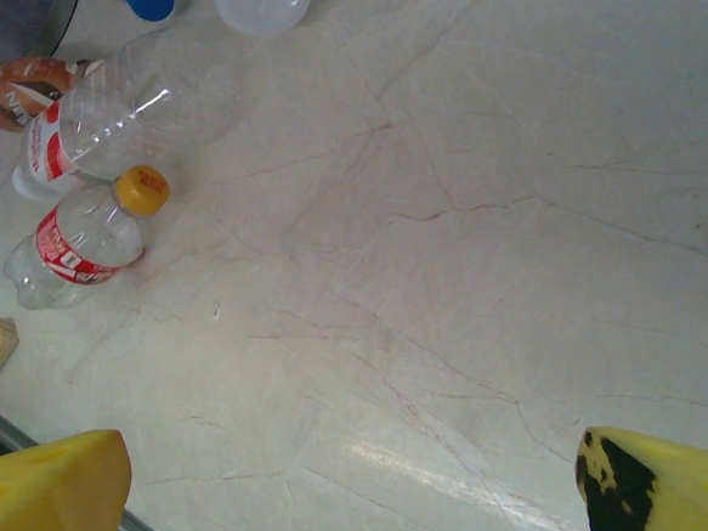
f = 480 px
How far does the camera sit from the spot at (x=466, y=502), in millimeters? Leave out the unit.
208

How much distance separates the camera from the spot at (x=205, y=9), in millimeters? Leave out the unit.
329

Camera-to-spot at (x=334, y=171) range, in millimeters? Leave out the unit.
259

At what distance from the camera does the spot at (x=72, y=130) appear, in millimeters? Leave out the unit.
303

